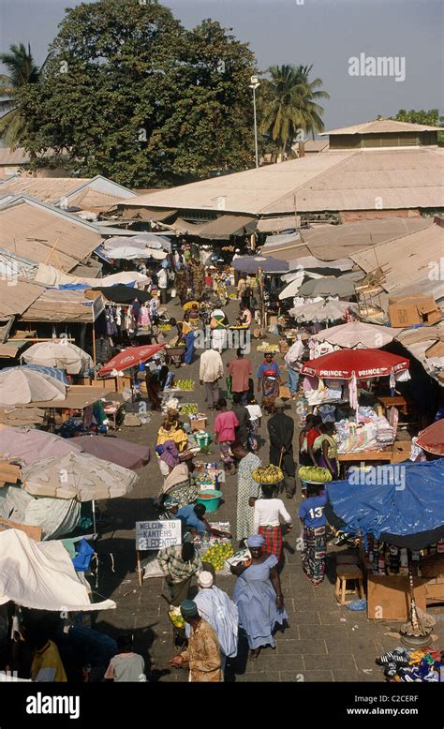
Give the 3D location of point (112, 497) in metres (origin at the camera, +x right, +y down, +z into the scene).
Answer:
(-1.25, 1.52, 11.59)

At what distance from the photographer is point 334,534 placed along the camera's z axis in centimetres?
1368

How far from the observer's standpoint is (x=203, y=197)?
48.0m

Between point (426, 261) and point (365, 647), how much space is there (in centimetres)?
1259

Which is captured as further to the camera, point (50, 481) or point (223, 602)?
point (50, 481)

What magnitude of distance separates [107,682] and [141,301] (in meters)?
18.1

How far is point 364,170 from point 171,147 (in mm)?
20514

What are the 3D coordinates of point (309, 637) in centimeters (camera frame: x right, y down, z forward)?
(95, 296, 1095)

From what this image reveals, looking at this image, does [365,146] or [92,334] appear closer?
[92,334]

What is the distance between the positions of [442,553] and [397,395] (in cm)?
723

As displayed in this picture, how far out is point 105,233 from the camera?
35.8m

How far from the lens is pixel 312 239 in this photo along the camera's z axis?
100 ft

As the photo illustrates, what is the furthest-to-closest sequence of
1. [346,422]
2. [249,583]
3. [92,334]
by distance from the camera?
[92,334], [346,422], [249,583]

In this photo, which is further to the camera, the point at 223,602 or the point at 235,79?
the point at 235,79

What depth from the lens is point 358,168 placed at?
43.2 meters

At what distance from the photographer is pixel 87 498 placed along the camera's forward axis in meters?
11.6

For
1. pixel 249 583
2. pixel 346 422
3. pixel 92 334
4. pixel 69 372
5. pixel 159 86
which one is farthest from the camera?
pixel 159 86

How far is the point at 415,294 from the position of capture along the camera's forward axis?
19.0 metres

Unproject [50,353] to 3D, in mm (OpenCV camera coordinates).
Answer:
(-3240, -203, 19062)

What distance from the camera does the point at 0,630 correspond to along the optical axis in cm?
1011

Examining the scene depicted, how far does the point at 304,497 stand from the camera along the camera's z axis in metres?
15.3

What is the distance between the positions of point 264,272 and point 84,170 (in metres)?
35.4

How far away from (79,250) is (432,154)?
21.1m
